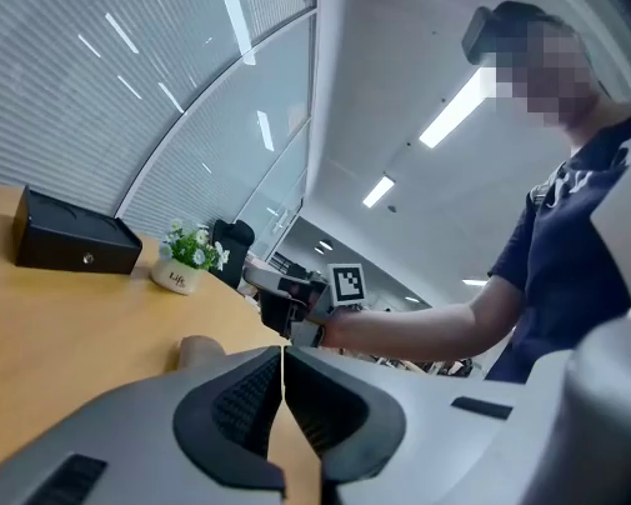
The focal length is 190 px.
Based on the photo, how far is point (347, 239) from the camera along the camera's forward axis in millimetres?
4890

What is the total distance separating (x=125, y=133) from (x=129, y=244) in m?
0.49

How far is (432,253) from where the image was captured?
193.08 inches

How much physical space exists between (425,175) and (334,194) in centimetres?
231.1

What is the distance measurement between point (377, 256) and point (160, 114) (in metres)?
5.13

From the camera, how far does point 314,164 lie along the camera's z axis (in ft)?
10.32

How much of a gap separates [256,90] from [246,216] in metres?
1.23

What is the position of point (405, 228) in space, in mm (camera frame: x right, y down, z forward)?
(2336, -627, 4783)

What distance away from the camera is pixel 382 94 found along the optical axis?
2100 mm

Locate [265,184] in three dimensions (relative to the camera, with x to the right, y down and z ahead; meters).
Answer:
(-0.495, -0.703, 1.817)

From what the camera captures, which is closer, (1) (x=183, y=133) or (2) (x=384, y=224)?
(1) (x=183, y=133)

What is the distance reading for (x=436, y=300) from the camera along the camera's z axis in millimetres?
5244

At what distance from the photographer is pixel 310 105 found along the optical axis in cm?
157.1

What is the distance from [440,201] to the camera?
11.247 ft

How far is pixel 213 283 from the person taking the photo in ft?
2.07

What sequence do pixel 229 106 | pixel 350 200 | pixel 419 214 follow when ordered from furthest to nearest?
1. pixel 350 200
2. pixel 419 214
3. pixel 229 106

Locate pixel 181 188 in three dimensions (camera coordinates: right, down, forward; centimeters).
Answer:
(-68.9, -34.9, 80.9)

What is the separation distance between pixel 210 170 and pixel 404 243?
5.33 m

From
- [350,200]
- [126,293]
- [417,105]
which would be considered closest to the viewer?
[126,293]

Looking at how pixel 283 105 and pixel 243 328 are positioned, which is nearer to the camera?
pixel 243 328

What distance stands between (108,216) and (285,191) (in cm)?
245.5

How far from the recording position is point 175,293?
383 mm
